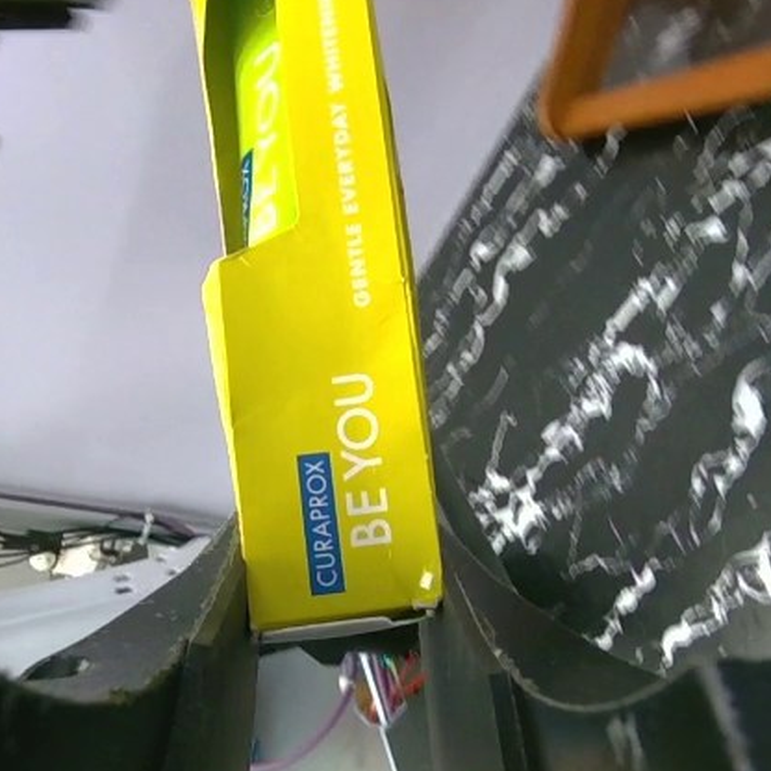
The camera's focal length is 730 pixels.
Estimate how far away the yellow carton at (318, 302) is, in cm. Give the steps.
Physical size: about 3.4 cm
Edge pixels: (205, 314), (414, 293)
Size in the image = sqrt((414 - 205)^2 + (314 - 293)^2) = 210 px
Distance from the camera = focal length * physical size / size in the image = 730 * 3.4 / 210 = 11.8 cm
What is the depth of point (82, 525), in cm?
77.9
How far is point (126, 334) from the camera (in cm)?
67.0
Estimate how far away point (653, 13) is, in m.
0.44
